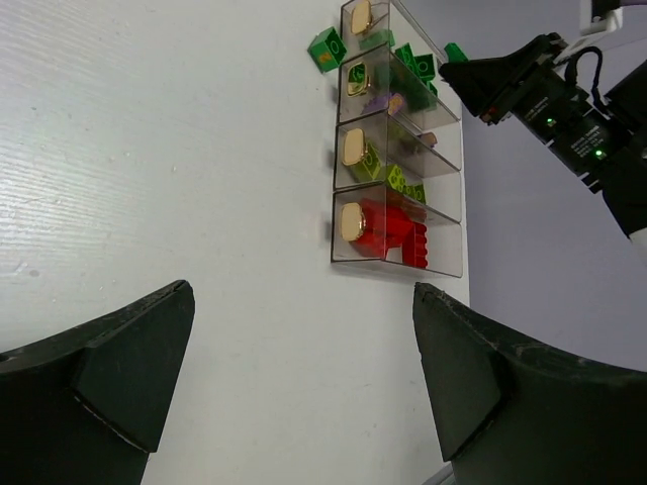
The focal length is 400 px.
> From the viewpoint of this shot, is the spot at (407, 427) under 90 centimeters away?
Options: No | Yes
Yes
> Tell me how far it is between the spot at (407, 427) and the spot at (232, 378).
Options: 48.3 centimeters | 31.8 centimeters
31.8 centimeters
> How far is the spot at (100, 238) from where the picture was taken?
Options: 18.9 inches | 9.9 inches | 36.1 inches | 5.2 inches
9.9 inches
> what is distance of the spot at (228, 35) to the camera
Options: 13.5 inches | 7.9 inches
13.5 inches
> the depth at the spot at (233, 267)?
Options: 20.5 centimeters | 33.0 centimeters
33.0 centimeters
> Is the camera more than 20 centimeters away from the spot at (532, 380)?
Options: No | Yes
No
